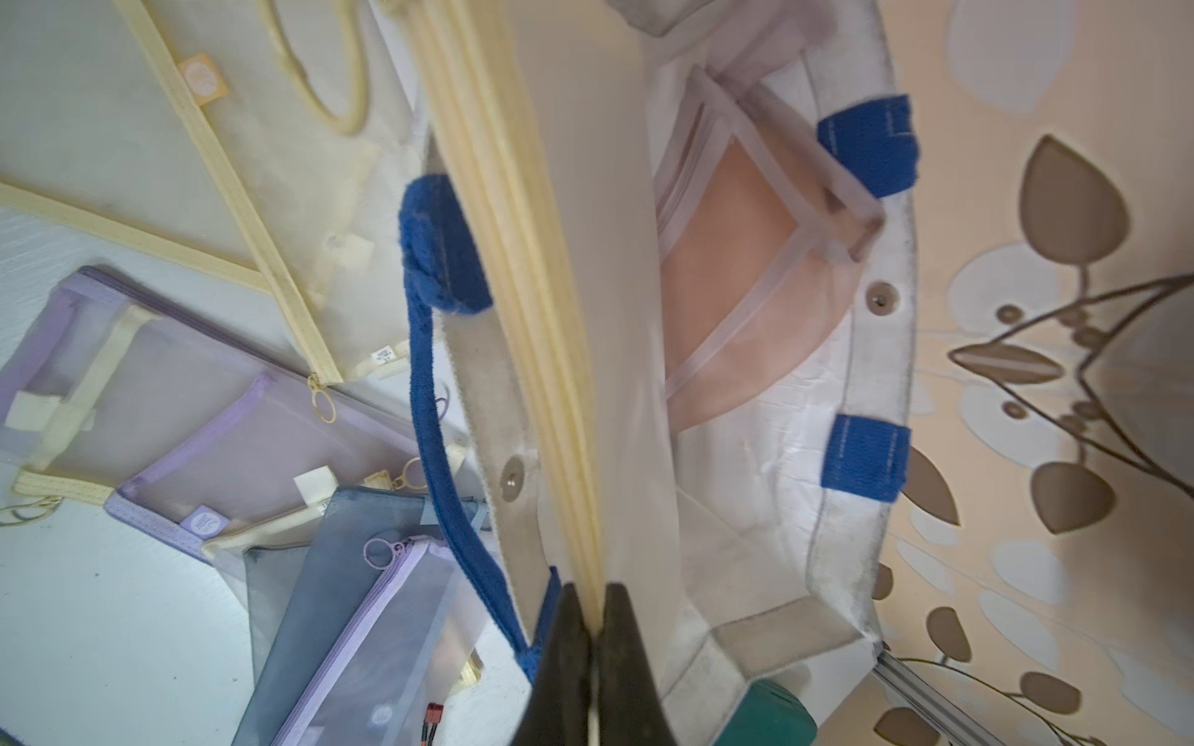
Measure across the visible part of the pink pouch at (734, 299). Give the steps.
Actual size ≈ 18.8 cm
Opposite edges: (692, 426), (797, 115)
Size in pixels = √((797 - 692)² + (426 - 115)²) = 328 px
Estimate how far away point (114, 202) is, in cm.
25.6
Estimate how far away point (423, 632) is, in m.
0.368
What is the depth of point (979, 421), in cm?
39.2
